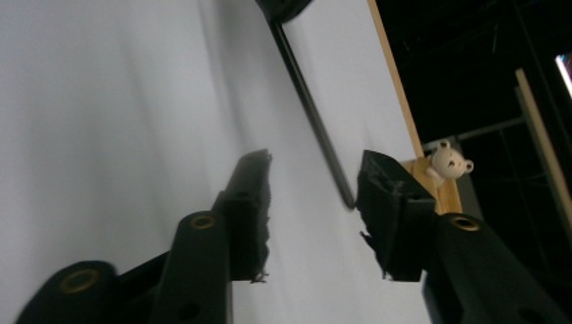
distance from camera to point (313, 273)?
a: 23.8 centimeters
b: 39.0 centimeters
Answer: a: 23.8 centimeters
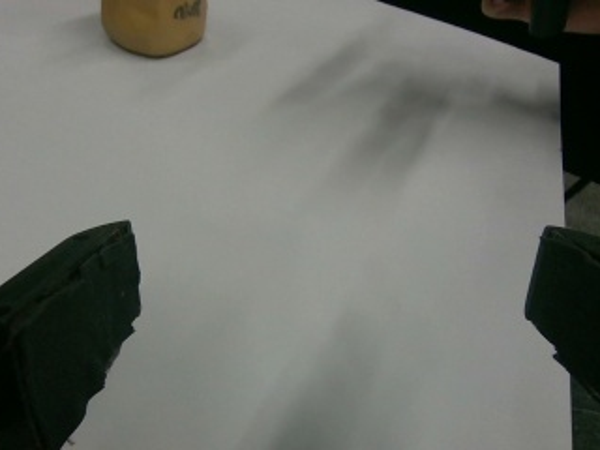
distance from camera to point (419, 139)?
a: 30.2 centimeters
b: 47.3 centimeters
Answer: a: 30.2 centimeters
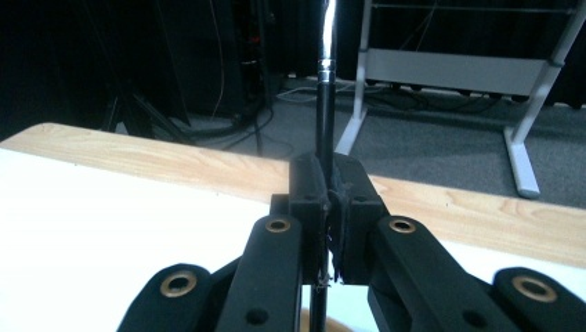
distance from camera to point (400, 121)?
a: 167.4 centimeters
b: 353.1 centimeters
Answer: a: 167.4 centimeters
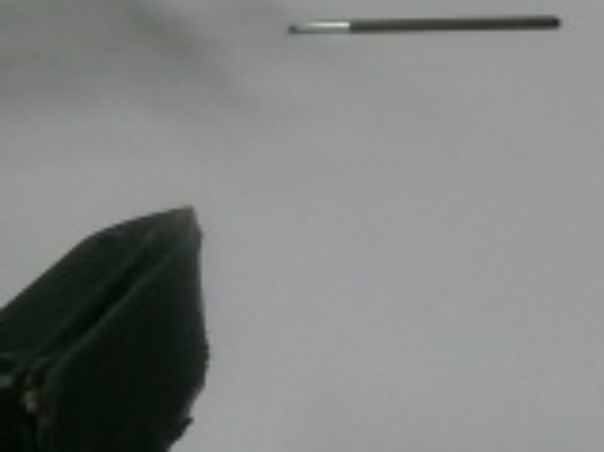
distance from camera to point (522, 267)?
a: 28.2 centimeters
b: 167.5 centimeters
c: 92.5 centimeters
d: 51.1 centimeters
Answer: a: 28.2 centimeters
